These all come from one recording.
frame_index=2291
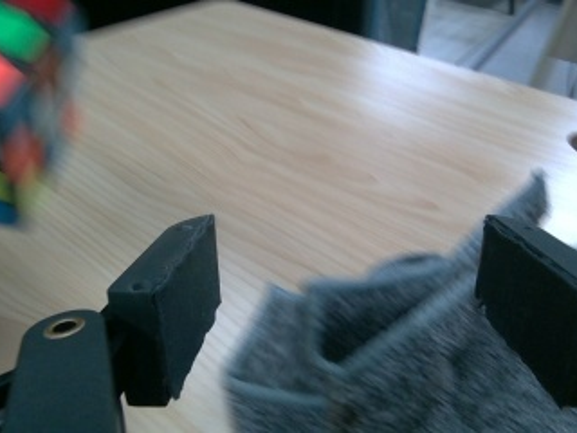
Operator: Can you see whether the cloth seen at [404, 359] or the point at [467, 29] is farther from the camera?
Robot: The point at [467, 29]
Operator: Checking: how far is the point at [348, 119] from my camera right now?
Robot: 34.9 centimeters
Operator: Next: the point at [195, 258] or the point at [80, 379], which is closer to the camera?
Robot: The point at [80, 379]
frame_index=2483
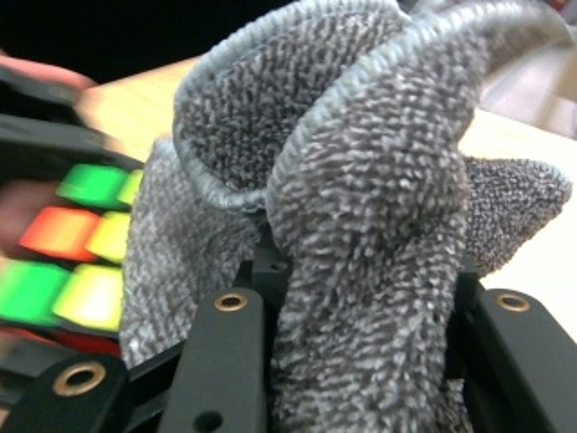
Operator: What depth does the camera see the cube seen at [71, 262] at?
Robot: 13.8 centimeters
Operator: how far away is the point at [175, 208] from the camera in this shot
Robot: 10.4 centimeters
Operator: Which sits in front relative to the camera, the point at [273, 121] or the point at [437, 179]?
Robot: The point at [437, 179]
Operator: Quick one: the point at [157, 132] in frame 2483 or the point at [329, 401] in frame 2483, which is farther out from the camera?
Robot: The point at [157, 132] in frame 2483
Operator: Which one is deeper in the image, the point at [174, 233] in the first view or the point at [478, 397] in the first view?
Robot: The point at [478, 397] in the first view
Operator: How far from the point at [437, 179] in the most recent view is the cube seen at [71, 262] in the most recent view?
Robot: 12.4 centimeters
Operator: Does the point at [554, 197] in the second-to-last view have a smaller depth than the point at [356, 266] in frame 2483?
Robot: Nope
